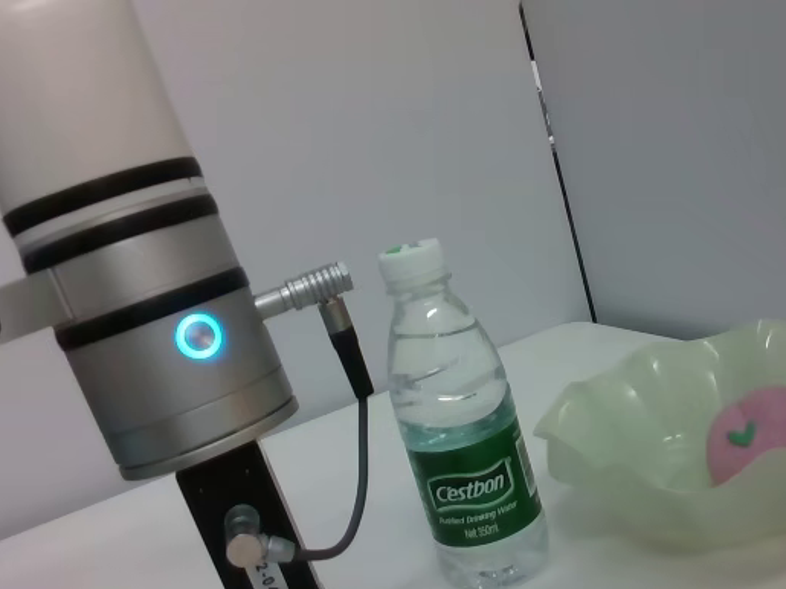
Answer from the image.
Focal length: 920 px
If the robot picked up the bottle at [449, 388], would it need to carry it left or right to reach the fruit plate at [626, 431]?
right
Is the bottle at [449, 388] too wide for the jaws at an opening of 24 mm? Reply YES or NO.
YES
